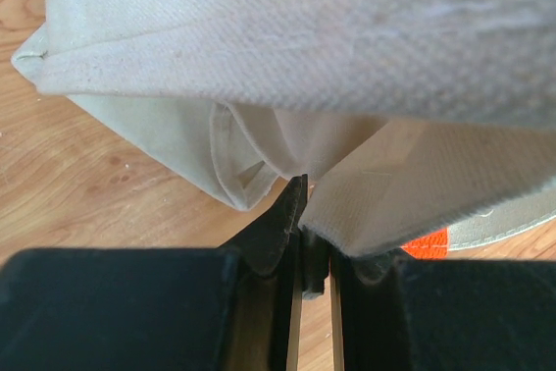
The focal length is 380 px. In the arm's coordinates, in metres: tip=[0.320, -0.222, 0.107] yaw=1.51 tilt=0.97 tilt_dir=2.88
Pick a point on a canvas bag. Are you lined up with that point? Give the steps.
Canvas bag: pixel (258, 42)
Spot straight below the gripper: (317, 189)
Offset right in the picture ≈ -0.033 m
Offset up in the picture ≈ 0.031 m
Picture right, in the arm's axes = (cos(yaw), sin(yaw)) = (cos(1.51), sin(1.51)) = (0.061, 0.998)
Picture up, in the arm's axes = (-sin(yaw), cos(yaw)) = (-0.998, 0.061)
Move = offset right × picture right + offset up × picture up = -0.033 × (0.061, 0.998) + 0.031 × (-0.998, 0.061) = (-0.033, -0.031) m
New position = tip + move = (0.320, -0.222) + (-0.033, -0.031) = (0.287, -0.253) m
Length of the move = √((-0.033)² + (-0.031)²) = 0.045 m
Lined up (within 0.02 m)? 0.045 ≥ 0.02, so no
